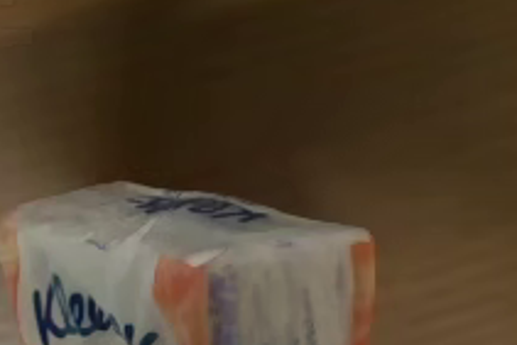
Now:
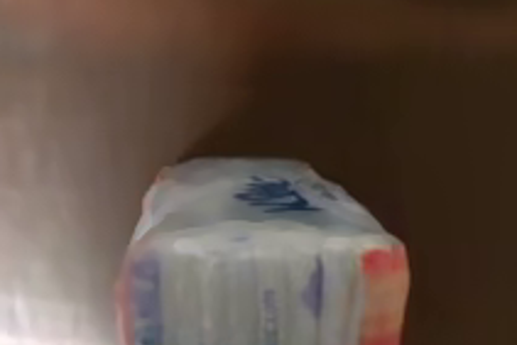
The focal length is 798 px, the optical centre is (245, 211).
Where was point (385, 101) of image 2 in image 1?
[62, 54]
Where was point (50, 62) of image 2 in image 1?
out of view
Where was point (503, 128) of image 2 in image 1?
[141, 46]
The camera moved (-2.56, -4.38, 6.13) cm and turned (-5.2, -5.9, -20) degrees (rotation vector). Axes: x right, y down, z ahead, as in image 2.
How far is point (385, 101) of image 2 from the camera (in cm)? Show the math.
Match in image 1: (62, 54)
Lens distortion: small
Corrected for the turn = (62, 54) rotated by (5.2, 5.9, 20) degrees = (219, -59)
Parallax in x = 219 − 385 = -166 px
Pixels from centre = 219 − 245 = -26 px
Depth = (focal length × move right − pixels from centre × move ahead) / parallax = (798 × (-2.56) − (-26) × 6.13) / (-166) = (-2042.88 − (-159.38)) / (-166) = -1883.5 / (-166) = 11.3 cm
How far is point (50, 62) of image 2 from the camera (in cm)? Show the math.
Match in image 1: out of view, so can't triangulate
Estimated depth ≈ 11.1 cm
